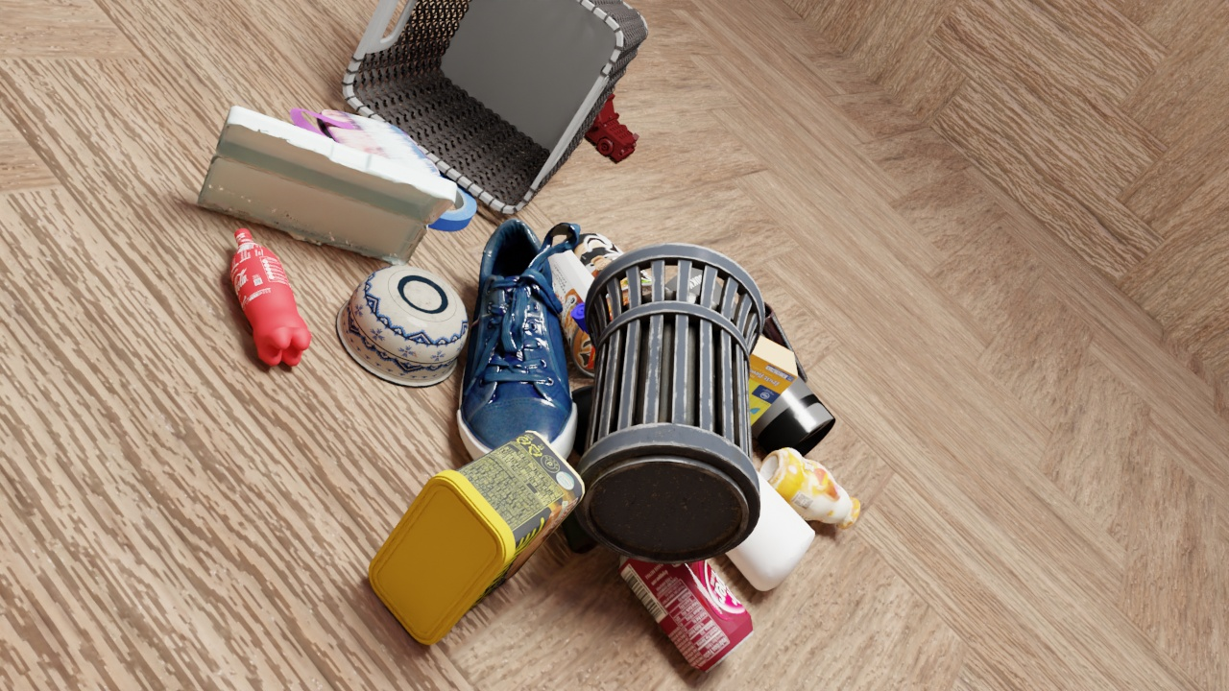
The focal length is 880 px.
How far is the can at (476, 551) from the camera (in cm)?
62.1
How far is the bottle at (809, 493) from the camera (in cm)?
92.3
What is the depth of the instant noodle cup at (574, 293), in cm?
93.1
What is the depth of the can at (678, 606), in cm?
72.8
